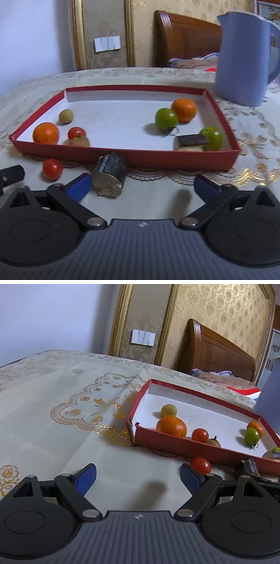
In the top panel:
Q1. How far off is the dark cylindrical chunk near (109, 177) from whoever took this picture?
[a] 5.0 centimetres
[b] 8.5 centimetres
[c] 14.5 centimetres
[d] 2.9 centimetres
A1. c

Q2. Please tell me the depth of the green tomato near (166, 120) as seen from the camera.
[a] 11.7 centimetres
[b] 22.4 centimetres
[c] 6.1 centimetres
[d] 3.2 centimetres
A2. b

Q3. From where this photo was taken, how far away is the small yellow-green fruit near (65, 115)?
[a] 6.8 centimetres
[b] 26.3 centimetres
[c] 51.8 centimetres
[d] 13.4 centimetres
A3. b

